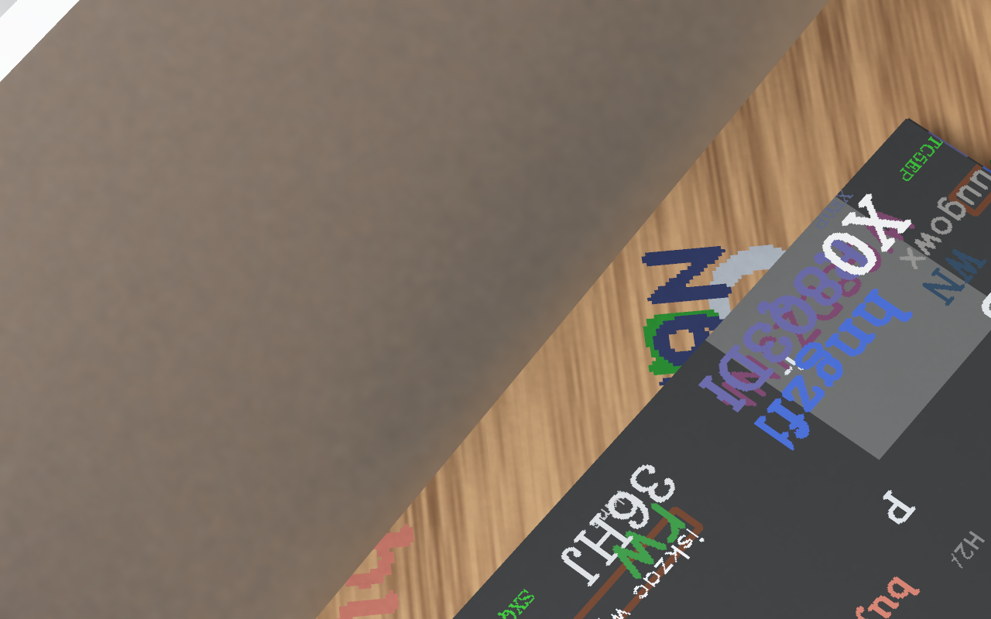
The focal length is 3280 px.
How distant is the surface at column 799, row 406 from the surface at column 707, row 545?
~3.3 cm
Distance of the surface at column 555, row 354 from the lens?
~62.6 cm
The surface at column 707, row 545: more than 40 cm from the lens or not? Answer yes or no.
yes
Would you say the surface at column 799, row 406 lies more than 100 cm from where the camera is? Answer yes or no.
no
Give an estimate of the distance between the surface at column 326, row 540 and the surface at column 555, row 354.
~6.9 cm
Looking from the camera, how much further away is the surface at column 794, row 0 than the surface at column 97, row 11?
~24.2 cm
